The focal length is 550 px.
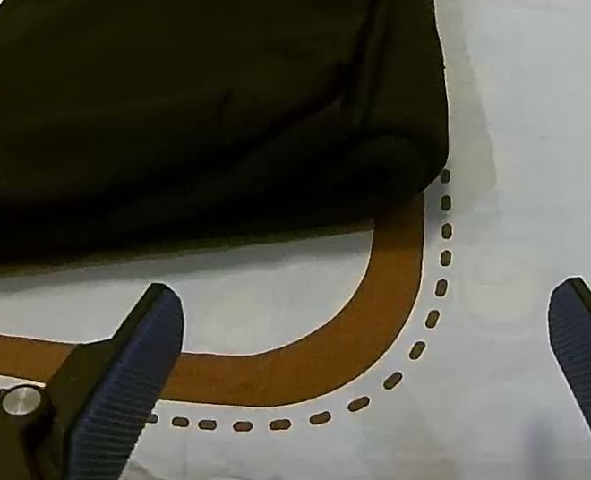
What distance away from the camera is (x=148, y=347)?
0.11 metres

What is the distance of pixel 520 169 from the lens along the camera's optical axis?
0.19 m

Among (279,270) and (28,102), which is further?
(28,102)

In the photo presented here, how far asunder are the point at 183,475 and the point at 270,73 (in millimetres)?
142

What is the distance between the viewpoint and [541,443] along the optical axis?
0.461ft

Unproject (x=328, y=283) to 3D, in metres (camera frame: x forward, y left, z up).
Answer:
(0.194, -0.011, -0.015)

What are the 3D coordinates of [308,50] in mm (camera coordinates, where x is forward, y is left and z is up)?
(192, -4, 68)

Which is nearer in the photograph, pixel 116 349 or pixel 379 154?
pixel 116 349

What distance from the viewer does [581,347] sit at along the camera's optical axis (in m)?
0.10

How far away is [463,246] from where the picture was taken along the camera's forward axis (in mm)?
184

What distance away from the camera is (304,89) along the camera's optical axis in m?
0.18

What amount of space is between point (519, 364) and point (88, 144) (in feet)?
0.57

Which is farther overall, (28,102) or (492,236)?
(28,102)

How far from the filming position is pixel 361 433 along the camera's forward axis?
0.16 m

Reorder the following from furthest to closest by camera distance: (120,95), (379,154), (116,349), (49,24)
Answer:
(49,24) → (120,95) → (379,154) → (116,349)

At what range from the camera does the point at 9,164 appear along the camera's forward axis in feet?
0.71

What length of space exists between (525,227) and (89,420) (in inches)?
5.97

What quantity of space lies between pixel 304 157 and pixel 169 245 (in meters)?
0.08

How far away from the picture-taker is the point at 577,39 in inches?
8.57

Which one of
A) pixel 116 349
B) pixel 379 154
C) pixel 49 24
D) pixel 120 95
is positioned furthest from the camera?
pixel 49 24

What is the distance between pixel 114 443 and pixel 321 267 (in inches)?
4.65

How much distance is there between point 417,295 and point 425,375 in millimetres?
28

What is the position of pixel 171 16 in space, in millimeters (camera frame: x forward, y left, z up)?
(239, 60, 102)
